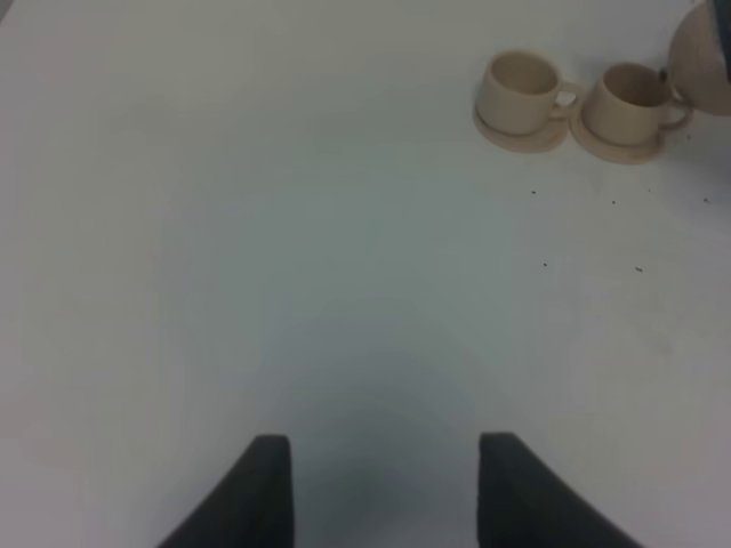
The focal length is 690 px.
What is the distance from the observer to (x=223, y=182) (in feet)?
1.089

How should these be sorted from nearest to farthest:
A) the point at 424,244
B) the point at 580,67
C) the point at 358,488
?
1. the point at 358,488
2. the point at 424,244
3. the point at 580,67

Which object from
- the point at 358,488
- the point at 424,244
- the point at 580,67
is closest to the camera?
the point at 358,488

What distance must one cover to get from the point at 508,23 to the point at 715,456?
0.282 meters

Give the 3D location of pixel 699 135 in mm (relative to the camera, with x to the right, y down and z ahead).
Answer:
(180, -72, 377)

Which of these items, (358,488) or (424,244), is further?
(424,244)

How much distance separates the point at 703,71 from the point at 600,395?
156mm

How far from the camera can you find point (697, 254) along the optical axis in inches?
12.84

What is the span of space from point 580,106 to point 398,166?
0.114 metres

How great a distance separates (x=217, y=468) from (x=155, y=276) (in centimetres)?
9.0

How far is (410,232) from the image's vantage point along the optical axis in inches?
12.64

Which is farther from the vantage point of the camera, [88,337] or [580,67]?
[580,67]

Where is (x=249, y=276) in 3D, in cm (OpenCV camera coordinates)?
(-4.9, 0.3, 30.0)

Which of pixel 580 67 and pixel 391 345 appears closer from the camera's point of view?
pixel 391 345

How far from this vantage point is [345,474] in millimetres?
252

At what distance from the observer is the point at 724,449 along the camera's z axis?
268 millimetres

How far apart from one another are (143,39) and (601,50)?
10.58 inches

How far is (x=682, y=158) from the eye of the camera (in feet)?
1.202

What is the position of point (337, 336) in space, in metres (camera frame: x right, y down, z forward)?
(-0.011, 0.027, 0.285)

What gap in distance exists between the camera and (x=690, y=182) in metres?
0.355

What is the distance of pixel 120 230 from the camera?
0.310 metres

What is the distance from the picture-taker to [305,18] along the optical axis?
41.8 centimetres

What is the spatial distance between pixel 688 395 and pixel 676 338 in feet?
0.088
